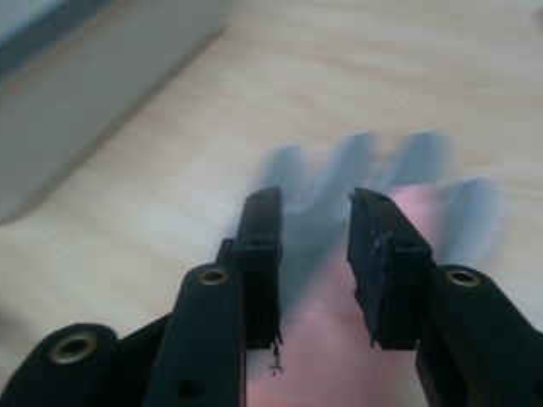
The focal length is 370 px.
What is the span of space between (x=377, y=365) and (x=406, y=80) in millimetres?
193

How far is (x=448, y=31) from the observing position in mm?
284

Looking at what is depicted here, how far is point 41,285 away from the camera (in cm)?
20.3

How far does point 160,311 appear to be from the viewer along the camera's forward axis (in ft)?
0.61

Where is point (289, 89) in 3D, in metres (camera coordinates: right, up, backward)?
(0.013, 0.083, -0.267)

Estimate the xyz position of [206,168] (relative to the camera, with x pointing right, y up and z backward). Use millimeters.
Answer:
(-41, 22, -234)

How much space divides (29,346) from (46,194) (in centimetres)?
9.5

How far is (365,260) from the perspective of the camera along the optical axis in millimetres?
89

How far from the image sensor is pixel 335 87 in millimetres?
262

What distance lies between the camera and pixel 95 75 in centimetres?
22.7

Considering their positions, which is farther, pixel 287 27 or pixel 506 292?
pixel 287 27

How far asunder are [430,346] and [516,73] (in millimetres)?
258

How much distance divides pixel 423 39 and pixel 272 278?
275 millimetres

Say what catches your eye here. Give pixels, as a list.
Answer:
- blurred glove (394, 170)

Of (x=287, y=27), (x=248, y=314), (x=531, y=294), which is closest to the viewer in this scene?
(x=248, y=314)

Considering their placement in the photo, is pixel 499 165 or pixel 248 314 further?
pixel 499 165

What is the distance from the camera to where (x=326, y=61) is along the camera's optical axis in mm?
279

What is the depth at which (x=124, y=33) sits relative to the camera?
0.757ft
